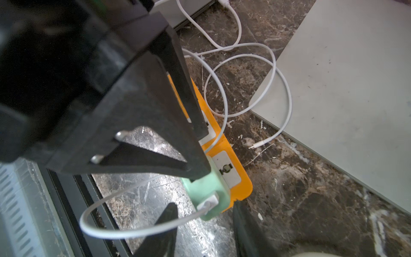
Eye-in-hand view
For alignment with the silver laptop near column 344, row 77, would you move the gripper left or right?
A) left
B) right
B
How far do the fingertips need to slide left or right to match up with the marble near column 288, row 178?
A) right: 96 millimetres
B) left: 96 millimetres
A
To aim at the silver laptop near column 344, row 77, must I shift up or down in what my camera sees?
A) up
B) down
A
